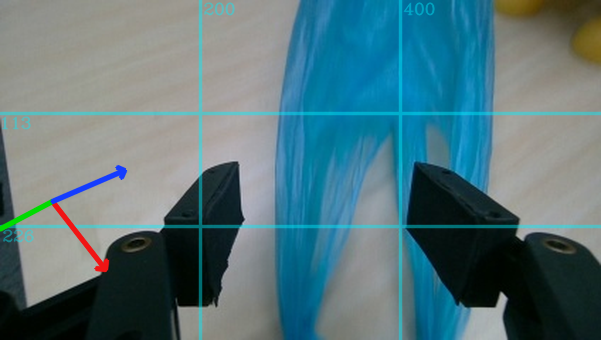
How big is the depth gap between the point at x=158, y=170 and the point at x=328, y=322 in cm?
4.4 cm

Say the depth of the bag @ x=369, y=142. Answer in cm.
18.8 cm

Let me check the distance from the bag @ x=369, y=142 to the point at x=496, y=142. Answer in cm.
8.0 cm

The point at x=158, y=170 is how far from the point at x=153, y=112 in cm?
4.8 cm

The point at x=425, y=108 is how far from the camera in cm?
19.9 cm

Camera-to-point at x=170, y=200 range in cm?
17.3 cm

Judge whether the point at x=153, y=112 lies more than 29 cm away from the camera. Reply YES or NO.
NO

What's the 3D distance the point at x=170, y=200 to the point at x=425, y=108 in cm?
16.7 cm

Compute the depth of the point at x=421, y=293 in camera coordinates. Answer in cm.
14.0 cm

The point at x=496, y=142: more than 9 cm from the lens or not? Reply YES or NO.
YES

